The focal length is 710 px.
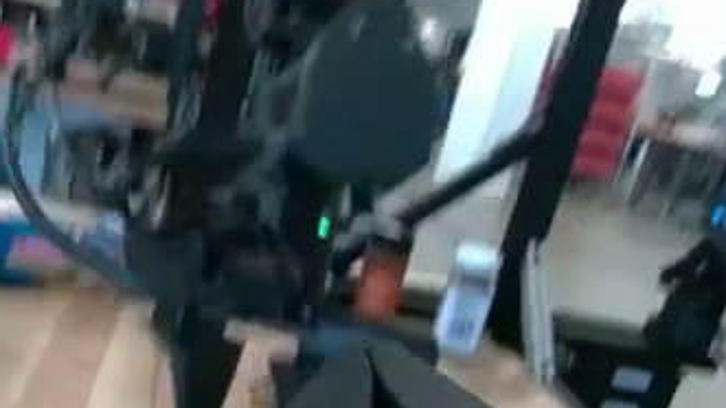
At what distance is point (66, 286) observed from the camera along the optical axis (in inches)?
24.75

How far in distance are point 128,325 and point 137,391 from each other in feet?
0.363

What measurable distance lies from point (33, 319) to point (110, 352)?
0.075 meters

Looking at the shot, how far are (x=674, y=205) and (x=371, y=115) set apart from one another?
448.3cm

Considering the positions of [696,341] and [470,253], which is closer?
[470,253]

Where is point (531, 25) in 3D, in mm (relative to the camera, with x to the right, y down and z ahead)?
(918, -979, 4097)

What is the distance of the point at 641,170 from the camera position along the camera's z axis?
4.400 m

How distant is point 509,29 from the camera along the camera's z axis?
4.109 meters

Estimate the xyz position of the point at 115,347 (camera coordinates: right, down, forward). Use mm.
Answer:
(-195, 113, 538)

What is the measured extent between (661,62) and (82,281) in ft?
13.911

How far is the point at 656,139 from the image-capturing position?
4345 mm

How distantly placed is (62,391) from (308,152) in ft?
0.964

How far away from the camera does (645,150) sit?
14.338 feet

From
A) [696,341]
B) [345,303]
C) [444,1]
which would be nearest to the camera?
[345,303]

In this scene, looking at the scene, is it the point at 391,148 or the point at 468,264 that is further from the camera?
the point at 468,264

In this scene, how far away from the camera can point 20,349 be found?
496mm

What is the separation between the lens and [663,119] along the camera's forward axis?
4.328 m

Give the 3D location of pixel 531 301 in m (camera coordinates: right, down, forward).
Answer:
(0.176, 0.104, 0.763)

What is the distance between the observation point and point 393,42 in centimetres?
29.0

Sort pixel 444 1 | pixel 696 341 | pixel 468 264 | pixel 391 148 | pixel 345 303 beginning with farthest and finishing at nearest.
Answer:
pixel 444 1 > pixel 696 341 > pixel 345 303 > pixel 468 264 > pixel 391 148

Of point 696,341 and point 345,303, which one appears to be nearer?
point 345,303

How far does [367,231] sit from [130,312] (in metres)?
0.257

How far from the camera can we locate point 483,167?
0.767 m
